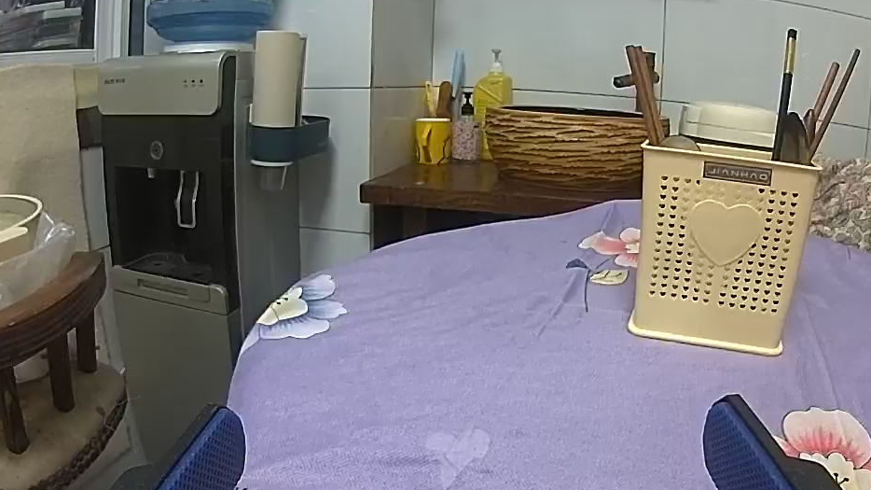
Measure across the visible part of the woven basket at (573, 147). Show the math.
Physical span ≈ 14.2 cm
Opposite edges: (561, 185), (566, 109)
Span in pixels = √((566 − 561)² + (185 − 109)²) = 76 px
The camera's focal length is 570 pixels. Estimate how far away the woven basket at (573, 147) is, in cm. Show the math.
Depth = focal length × physical span / span in pixels = 570 × 14.2 / 76 = 106.5 cm
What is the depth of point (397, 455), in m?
0.30
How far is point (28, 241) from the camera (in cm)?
44.0
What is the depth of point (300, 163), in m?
1.17
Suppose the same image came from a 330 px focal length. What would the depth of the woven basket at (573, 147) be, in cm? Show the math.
Depth = focal length × physical span / span in pixels = 330 × 14.2 / 76 = 61.7 cm
